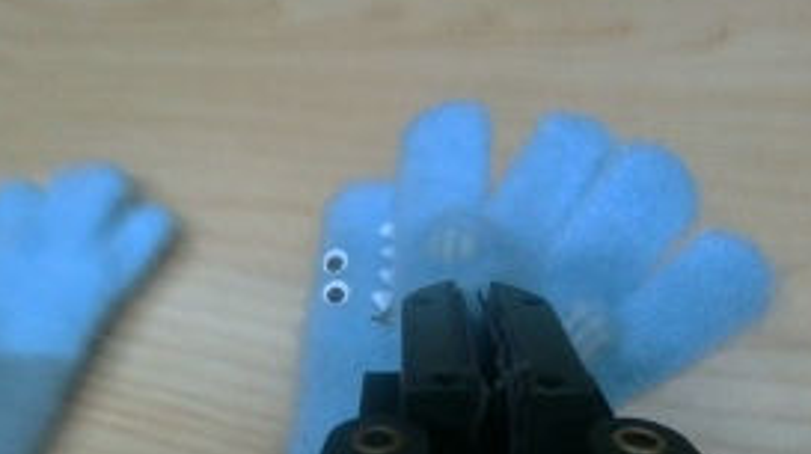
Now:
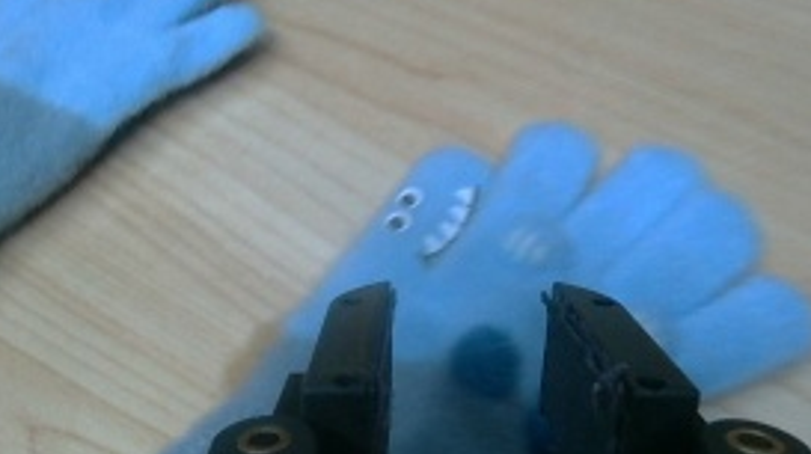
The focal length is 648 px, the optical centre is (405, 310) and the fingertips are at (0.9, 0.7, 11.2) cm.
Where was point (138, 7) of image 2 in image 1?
[54, 235]
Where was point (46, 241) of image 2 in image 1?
out of view
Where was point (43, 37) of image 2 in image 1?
out of view
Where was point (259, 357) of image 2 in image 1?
out of view
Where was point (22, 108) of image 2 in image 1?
out of view
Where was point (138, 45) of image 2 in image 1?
[73, 272]
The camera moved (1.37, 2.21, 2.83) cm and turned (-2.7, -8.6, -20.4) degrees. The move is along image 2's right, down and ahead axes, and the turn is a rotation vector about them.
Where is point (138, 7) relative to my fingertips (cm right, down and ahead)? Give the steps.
Same point in image 1: (54, 235)
Lens distortion: small
Corrected for the turn = (54, 235) rotated by (2.7, 8.6, 20.4) degrees = (216, 115)
Parallax in y = 115 - 7 = 108 px
Pixels from centre = 115 - 310 = -195 px
Depth = (focal length * move down - pixels from centre * move ahead) / parallax = (648 * 2.21 - (-195) * 2.83) / 108 = (1432.08 - (-551.85)) / 108 = 1983.93 / 108 = 18.4 cm
Right of the camera ≈ -7.6 cm
Down from the camera ≈ -8.7 cm
From the fingertips = (right, down, depth) - fingertips = (-7.6, -8.7, 18.4) - (0.9, 0.7, 11.2) = (-8.5, -9.4, 7.2) cm
If I closed now, would that point be between the fingertips? no
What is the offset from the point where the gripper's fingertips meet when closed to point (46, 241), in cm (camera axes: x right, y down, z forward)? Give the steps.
Same point in image 1: out of view, so can't triangulate
Estimated depth ≈ 15.7 cm
Right of the camera = (x - centre x) * depth / focal length = (46 - 405) * 15.7 / 648 = -8.7 cm
Down from the camera = (y - centre y) * depth / focal length = (241 - 310) * 15.7 / 648 = -1.7 cm
From the fingertips = (right, down, depth) - fingertips = (-8.7, -1.7, 15.7) - (0.9, 0.7, 11.2) = (-9.6, -2.4, 4.5) cm
If I closed now, would that point be between the fingertips? no
